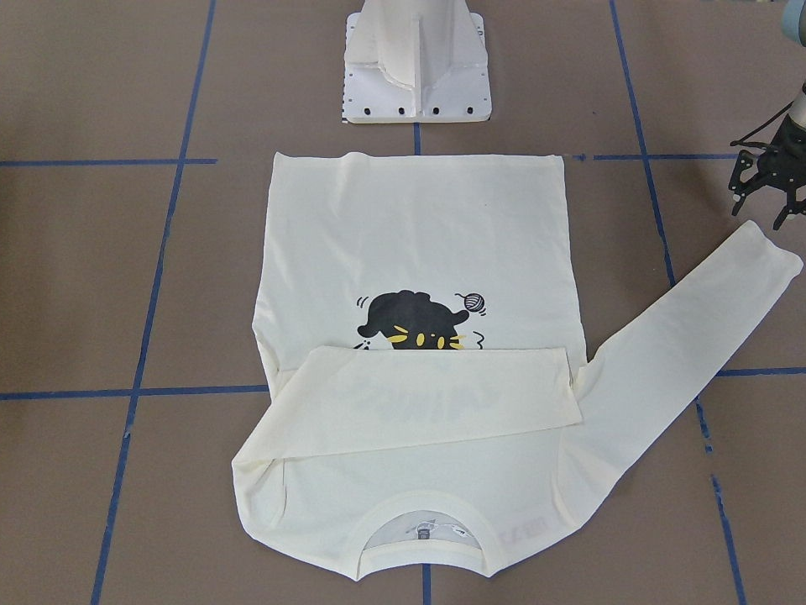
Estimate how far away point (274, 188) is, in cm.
95.0
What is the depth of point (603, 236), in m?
0.957
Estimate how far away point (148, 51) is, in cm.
107.1
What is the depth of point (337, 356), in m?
0.823
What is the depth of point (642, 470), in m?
0.796
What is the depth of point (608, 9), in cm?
118.3
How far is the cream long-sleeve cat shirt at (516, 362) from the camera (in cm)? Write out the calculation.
Physical span ≈ 64.6 cm
Edge pixels: (513, 568), (520, 157)
Span in the image = √((520 - 513)² + (568 - 157)²) = 411 px
Focal length ≈ 580 px
Distance = focal length · physical span / span in the image = 580 · 64.6 / 411 = 91.2 cm
